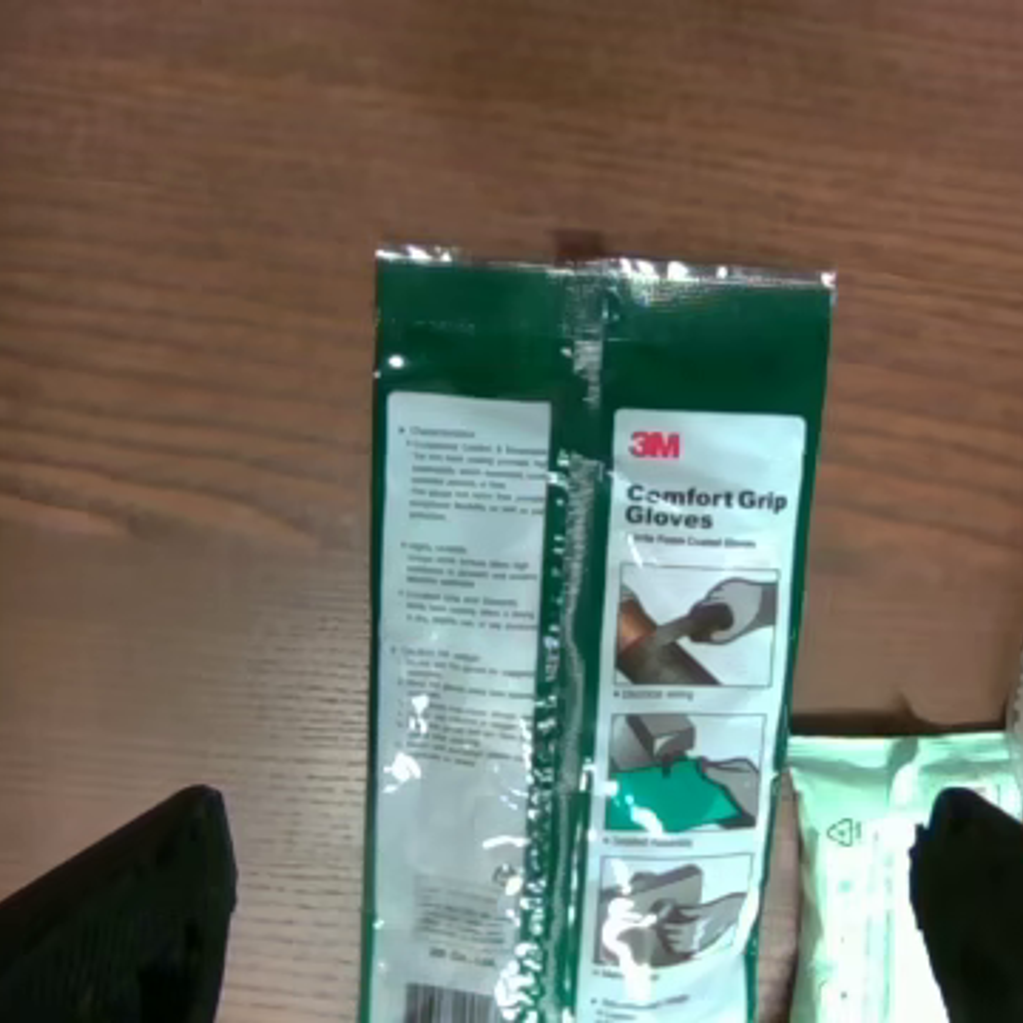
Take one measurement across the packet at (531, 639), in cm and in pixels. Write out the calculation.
Physical size ~ 13.4 cm
Endpoints: (372, 635), (793, 646)
Size in pixels = sqrt((793 - 372)**2 + (646 - 635)**2) = 421 px
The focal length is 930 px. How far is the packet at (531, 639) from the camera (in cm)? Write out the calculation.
Distance = focal length * physical size / size in pixels = 930 * 13.4 / 421 = 29.6 cm
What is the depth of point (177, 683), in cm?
29.9
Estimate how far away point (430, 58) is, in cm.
27.5
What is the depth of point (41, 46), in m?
0.27
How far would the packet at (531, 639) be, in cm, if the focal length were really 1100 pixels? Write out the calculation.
Distance = focal length * physical size / size in pixels = 1100 * 13.4 / 421 = 35.0 cm
